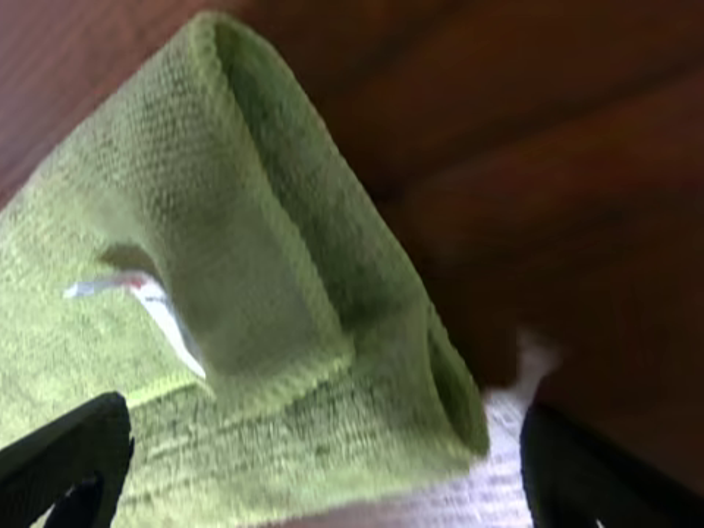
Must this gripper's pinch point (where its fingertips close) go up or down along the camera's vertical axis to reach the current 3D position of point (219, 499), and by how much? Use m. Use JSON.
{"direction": "down", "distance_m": 0.020}

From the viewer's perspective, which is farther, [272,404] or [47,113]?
[47,113]

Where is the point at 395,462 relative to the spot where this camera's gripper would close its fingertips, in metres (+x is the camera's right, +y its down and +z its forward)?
(0.014, 0.002, -0.007)

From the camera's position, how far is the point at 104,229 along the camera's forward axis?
0.092 metres

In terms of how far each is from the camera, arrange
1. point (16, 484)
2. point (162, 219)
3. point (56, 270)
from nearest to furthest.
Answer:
point (16, 484) → point (162, 219) → point (56, 270)

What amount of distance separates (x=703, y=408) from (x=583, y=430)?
23 millimetres

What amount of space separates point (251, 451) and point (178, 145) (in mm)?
63

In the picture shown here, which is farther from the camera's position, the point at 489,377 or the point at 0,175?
the point at 0,175

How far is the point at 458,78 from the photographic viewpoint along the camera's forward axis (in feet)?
0.305

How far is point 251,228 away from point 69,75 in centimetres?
10.7

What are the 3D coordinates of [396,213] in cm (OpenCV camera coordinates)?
(0.9, -1.1, 10.3)

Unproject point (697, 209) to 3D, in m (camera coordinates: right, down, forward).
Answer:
(0.056, -0.009, 0.080)

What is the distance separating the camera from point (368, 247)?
0.093 meters

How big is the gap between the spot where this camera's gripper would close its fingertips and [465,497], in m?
0.038

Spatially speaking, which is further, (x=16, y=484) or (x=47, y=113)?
(x=47, y=113)

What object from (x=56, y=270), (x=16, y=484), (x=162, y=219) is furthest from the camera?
(x=56, y=270)

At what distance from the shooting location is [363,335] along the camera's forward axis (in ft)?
0.304

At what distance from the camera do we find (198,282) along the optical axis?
0.286 feet

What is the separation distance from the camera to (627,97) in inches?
3.23

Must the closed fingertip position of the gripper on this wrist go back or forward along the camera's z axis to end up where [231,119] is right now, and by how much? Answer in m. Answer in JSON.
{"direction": "back", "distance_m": 0.020}

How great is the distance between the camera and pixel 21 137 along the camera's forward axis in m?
0.159

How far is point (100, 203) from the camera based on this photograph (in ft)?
0.291

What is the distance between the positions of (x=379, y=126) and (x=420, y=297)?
1.46 inches

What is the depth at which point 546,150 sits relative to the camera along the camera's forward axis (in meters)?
0.089

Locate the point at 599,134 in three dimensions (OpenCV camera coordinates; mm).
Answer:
(43, -23, 85)

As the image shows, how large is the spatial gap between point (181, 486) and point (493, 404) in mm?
77

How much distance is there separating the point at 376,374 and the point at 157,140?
0.056m
